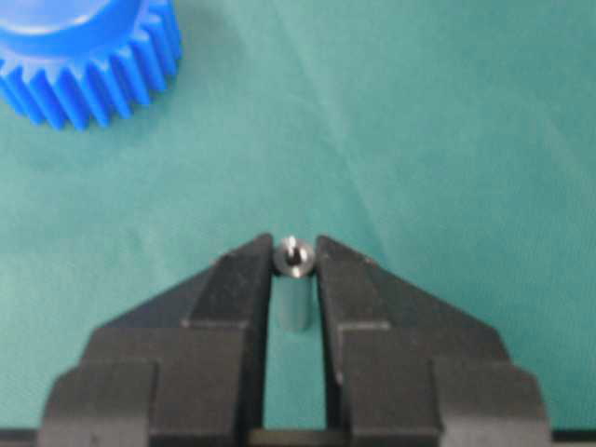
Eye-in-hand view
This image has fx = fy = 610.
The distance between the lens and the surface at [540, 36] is 25.7 cm.
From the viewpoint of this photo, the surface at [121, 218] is 22.3 cm away.
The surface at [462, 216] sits 21.7 cm from the camera.
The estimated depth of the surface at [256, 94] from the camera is 24.8 cm.
